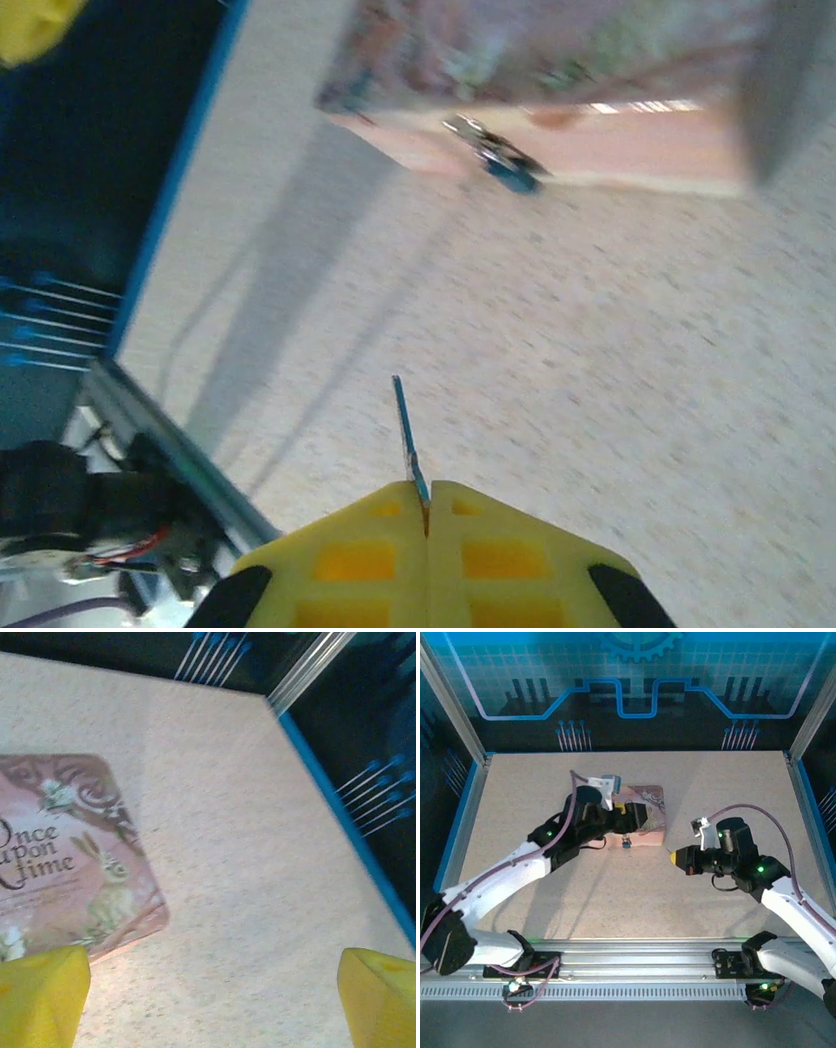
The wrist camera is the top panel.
Q1. Roughly how much farther back than the tin seen at (590,59) is the padlock seen at (505,162)? Roughly is fine. Tell me briefly.
A1. Around 67 mm, I think.

Q2. Camera-to-spot at pixel (579,242) range? Roughly is fine. Tell me briefly.
A2. Close to 282 mm.

Q3. How far does the camera sit from the spot at pixel (739,574)? Roughly is fine. Tell me briefly.
A3. Depth: 204 mm.

